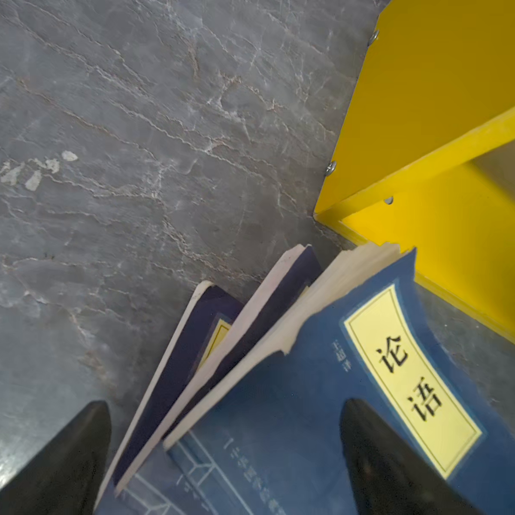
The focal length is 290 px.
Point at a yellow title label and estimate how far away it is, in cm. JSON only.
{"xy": [445, 431], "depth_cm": 14.4}
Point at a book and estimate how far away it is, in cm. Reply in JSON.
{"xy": [253, 446], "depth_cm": 11.8}
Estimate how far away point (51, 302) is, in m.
0.142
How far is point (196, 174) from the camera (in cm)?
17.6
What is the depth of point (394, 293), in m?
0.138
